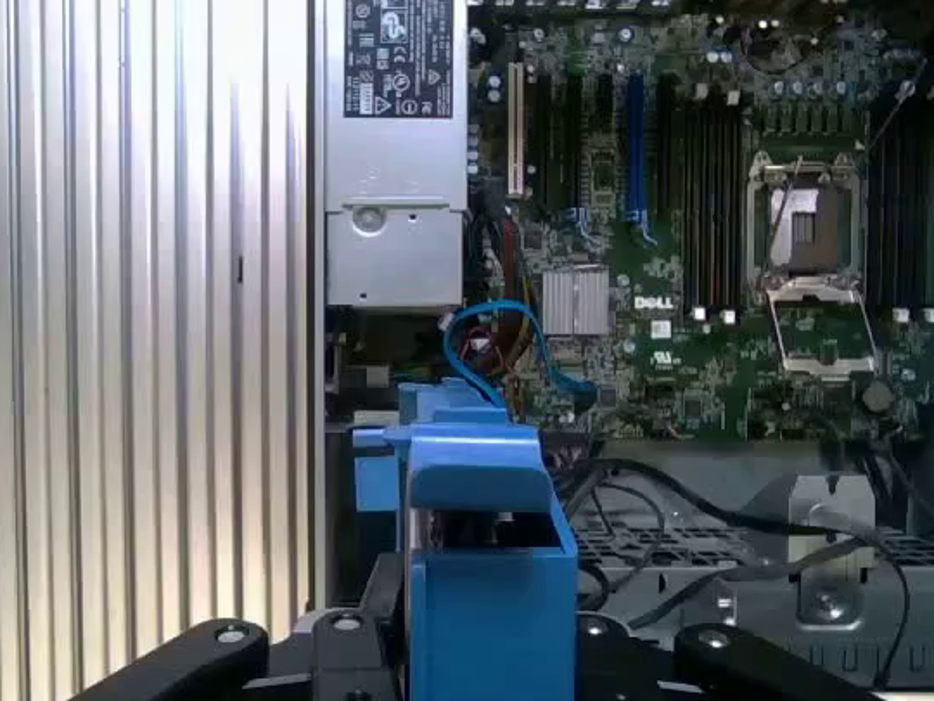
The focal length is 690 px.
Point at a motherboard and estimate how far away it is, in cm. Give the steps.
Pixel: (718, 203)
Opposite edges: (703, 437), (709, 16)
Size in pixels = sqrt((709 - 703)**2 + (437 - 16)**2) = 421 px
Actual size ~ 28.0 cm
Depth = focal length * actual size / size in pixels = 690 * 28.0 / 421 = 45.9 cm
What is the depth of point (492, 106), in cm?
45.0
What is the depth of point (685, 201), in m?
0.46
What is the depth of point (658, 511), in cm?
47.1
